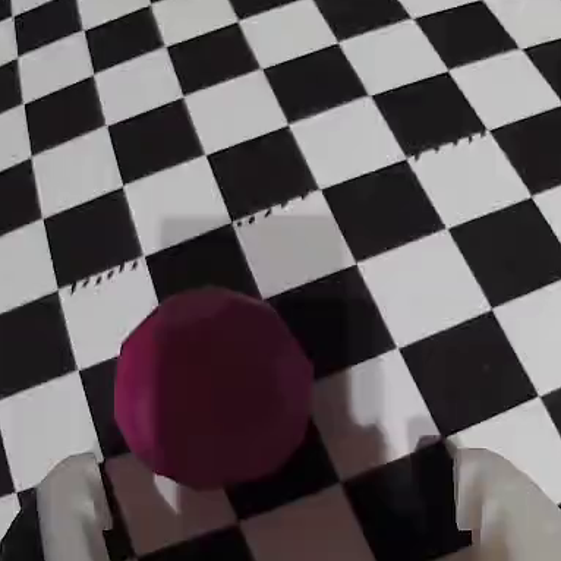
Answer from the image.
what is distance of the pink ball at [213, 393] to the camera
(in inches)
4.7 in

To pick up the pink ball at [213, 393], how wide is it across in inches?
1.2 in

